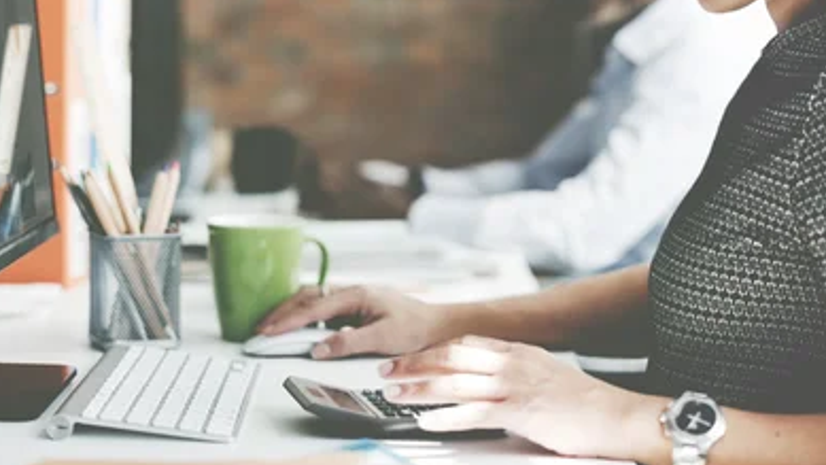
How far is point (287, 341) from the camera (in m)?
1.154
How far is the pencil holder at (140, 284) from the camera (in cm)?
115.2
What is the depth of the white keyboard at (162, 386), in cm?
96.0
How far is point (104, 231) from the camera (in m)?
1.149
